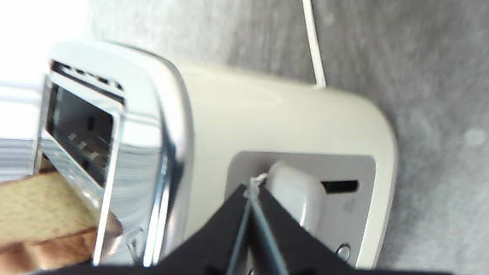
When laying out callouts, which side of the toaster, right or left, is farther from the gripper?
left
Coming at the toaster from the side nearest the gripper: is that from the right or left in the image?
right
